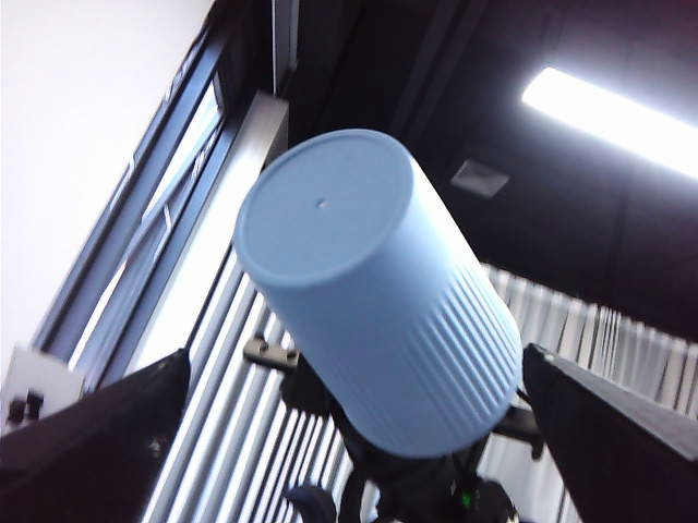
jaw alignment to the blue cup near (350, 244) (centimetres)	left: 0.2, then up: 2.0
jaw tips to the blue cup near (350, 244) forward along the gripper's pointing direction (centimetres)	4.1
